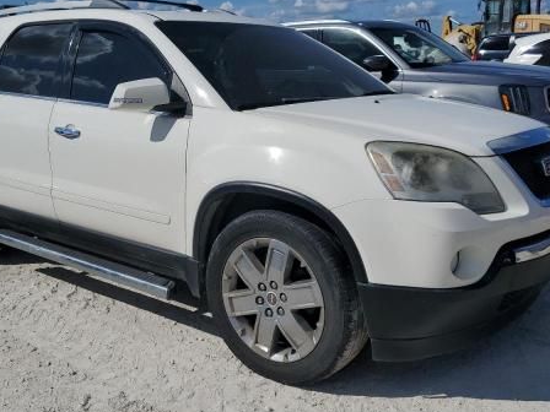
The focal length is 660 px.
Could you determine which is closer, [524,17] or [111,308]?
[111,308]

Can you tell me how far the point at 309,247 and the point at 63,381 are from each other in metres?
1.42

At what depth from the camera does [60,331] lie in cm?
377

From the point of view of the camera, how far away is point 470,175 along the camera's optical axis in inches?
110

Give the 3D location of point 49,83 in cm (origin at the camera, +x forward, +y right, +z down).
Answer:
(401, -140, -76)

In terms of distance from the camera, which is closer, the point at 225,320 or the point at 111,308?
the point at 225,320

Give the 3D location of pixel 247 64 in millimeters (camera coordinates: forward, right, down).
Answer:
(3718, -157, -805)

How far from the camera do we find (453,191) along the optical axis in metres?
2.75

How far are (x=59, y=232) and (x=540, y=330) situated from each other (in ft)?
9.31

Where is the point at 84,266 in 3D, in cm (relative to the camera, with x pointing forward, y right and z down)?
(379, -111, 35)

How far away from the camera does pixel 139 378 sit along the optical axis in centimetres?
323

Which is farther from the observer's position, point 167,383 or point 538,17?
point 538,17

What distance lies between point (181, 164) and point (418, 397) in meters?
1.56

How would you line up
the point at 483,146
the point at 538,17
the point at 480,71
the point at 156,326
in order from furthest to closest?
the point at 538,17
the point at 480,71
the point at 156,326
the point at 483,146

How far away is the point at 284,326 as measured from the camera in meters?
3.05

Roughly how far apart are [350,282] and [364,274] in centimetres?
10

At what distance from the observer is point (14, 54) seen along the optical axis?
172 inches

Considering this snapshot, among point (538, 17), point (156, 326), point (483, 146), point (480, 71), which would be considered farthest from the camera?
point (538, 17)

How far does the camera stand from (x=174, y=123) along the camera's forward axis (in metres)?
3.32

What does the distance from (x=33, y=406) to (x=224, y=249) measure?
112cm

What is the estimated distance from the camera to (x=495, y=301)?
2.84 metres

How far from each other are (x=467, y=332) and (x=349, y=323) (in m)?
0.51

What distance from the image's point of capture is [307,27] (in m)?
8.07
